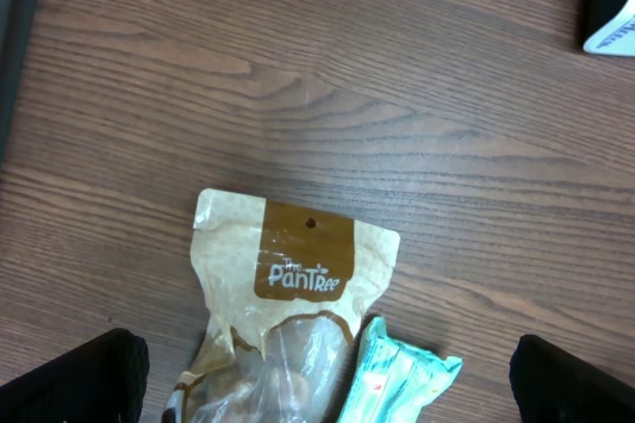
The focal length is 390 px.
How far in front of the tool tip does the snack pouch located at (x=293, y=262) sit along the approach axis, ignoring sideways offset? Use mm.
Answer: 142
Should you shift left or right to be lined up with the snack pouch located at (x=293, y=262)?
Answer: left
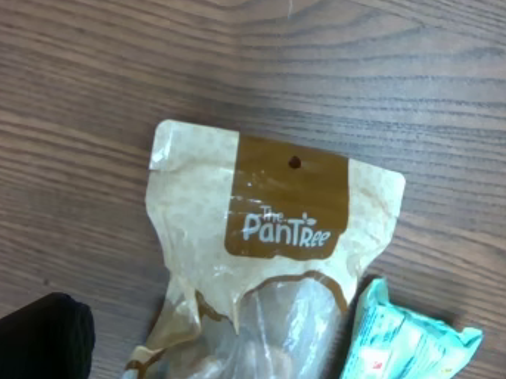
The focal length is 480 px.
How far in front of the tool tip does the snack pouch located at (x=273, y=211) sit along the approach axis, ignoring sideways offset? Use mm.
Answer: 142
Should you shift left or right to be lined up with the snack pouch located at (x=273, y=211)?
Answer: left
